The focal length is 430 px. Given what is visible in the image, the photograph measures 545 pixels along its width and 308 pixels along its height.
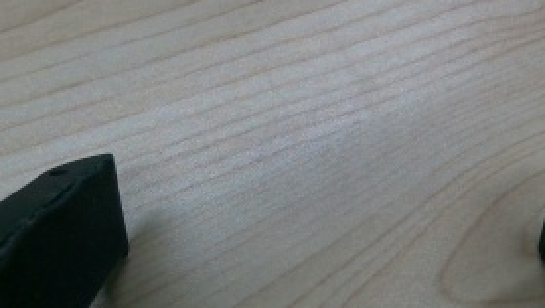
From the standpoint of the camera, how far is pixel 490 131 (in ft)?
0.344

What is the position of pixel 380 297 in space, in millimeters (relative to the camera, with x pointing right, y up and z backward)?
(23, -31, -89)

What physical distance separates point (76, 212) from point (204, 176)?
0.118 ft

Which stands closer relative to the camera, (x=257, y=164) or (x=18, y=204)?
(x=18, y=204)

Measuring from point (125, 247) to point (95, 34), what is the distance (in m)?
0.062

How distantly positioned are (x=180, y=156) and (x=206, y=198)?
13 millimetres

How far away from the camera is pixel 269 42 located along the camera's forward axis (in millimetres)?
119

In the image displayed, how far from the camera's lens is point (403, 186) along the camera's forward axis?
0.327ft

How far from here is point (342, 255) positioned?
0.306ft

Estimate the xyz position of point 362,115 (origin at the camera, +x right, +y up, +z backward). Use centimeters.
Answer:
(2.3, 1.0, -10.8)

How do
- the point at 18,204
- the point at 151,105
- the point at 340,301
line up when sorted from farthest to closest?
the point at 151,105 > the point at 340,301 > the point at 18,204

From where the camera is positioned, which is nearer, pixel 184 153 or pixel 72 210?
pixel 72 210

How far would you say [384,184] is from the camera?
10.0cm

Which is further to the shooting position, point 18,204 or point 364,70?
point 364,70

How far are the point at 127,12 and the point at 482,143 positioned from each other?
0.336 ft

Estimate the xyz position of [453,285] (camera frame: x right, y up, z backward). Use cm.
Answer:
(3.9, -2.9, -8.9)

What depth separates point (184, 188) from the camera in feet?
0.334

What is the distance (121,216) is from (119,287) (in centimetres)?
2.0

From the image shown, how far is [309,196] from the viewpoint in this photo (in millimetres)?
100

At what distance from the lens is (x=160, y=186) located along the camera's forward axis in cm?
10.2

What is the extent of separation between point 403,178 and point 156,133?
2.42 inches

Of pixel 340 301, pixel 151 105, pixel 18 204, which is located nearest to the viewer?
pixel 18 204

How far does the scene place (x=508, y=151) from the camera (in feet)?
0.336
